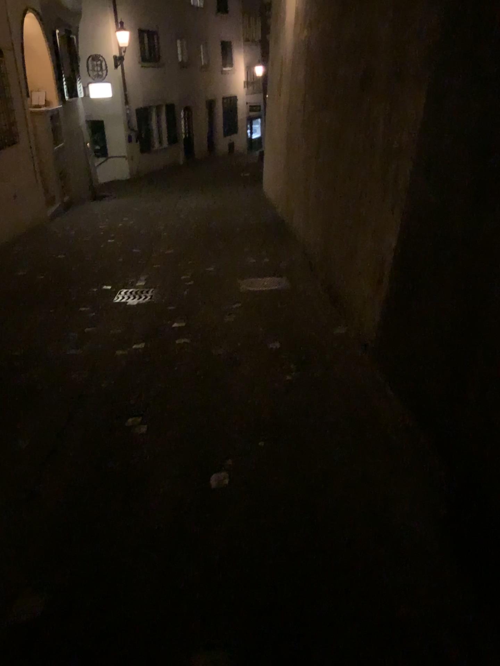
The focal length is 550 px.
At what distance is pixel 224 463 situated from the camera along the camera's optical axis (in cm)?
244

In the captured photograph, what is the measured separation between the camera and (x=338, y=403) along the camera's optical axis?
2.92 meters

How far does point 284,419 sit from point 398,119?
5.33 feet

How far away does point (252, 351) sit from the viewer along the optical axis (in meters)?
3.72

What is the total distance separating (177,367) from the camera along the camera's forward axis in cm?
355

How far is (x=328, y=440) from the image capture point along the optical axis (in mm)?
2576

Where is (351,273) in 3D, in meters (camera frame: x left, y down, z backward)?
(-0.73, -0.38, -3.94)

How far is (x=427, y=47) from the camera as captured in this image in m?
2.33

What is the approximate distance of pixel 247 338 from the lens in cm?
398

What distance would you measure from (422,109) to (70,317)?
3.28m

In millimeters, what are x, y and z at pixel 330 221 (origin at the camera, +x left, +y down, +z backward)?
(-694, -888, -4676)

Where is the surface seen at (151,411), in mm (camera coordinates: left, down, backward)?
(529, 461, -2977)

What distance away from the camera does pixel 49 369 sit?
3586mm

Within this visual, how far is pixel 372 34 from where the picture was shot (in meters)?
3.28
